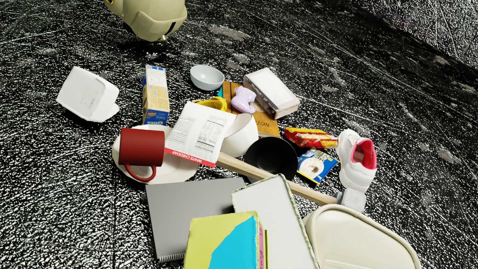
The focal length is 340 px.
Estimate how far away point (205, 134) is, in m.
0.74
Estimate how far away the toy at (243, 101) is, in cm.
99.0
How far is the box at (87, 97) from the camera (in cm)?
81.0
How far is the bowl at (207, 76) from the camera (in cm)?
104.5
